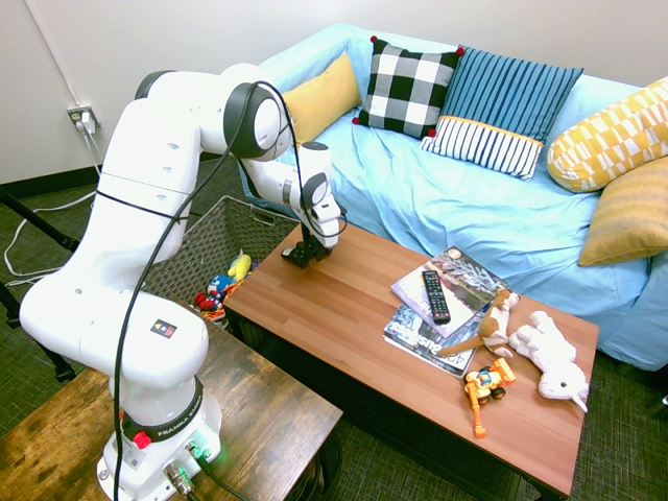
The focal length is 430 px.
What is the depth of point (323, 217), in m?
1.080
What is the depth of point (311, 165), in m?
1.002
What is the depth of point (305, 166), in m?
0.999
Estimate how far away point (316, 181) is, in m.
0.989
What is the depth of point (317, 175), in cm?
100.0
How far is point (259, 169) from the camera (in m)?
0.957
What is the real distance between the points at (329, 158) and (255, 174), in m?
0.198
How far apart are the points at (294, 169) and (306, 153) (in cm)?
4.8
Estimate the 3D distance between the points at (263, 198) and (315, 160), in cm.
15.6
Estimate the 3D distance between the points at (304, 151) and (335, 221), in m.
0.199
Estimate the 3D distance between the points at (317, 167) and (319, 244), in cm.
25.2
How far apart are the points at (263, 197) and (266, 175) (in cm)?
5.6
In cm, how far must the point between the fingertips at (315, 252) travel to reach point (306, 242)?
4.2
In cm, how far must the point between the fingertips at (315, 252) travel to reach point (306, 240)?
4.5
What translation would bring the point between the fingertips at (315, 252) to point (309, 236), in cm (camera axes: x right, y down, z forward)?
-1.9, -4.7, 0.3
